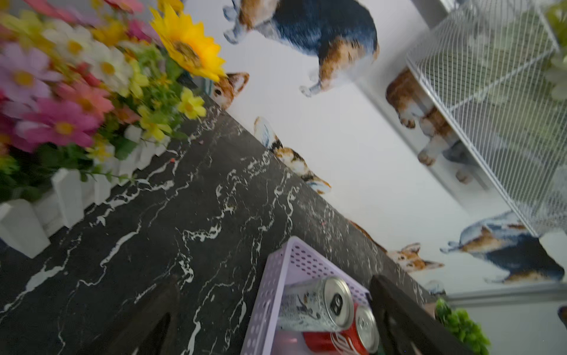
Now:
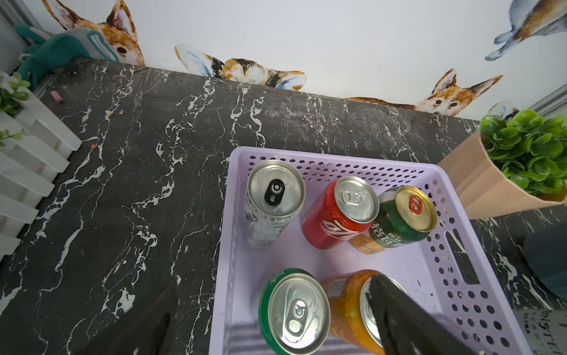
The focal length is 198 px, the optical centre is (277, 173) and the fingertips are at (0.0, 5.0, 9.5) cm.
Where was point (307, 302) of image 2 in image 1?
out of view
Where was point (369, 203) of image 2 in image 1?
[372, 335]
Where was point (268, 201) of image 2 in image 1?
[333, 310]
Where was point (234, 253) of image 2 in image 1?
[263, 327]
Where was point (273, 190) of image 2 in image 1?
[336, 302]
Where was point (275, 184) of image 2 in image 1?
[338, 298]
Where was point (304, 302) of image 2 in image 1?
out of view
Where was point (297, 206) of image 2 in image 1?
[346, 323]
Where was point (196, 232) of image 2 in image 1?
[224, 285]
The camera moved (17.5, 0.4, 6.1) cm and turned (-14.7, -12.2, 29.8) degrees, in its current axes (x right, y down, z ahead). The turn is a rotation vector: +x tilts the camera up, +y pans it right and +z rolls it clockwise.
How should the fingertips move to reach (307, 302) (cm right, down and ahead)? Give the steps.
Same point in image 1: out of view, so can't triangulate
Estimated depth: about 17.0 cm
Right of the camera: about 2.6 cm
Down from the camera: about 10.4 cm
Offset = (right, down, depth) - fingertips = (2.6, 10.4, 17.0) - (0.0, 5.0, 9.5) = (2.6, 5.4, 7.5) cm
If I closed now, would that point be between the fingertips? no
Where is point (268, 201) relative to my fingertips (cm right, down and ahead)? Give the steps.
Same point in image 1: (333, 310)
Lens distortion: small
Corrected for the turn = (333, 310) rotated by (14.7, 12.2, -29.8) degrees = (421, 204)
Disparity in x = 421 - 268 = 153 px
Pixels from centre = 421 - 277 = 144 px
Depth = (focal length * move right - pixels from centre * move ahead) / disparity = (198 * 17.5 - 144 * 6.1) / 153 = (3465 - 878.4) / 153 = 2586.6 / 153 = 16.9 cm
Right of the camera: about -0.7 cm
Down from the camera: about 2.2 cm
Offset = (right, down, depth) - fingertips = (-0.7, 2.2, 16.9) - (0.0, 5.0, 9.5) = (-0.7, -2.8, 7.4) cm
If I closed now, would that point be between the fingertips? no
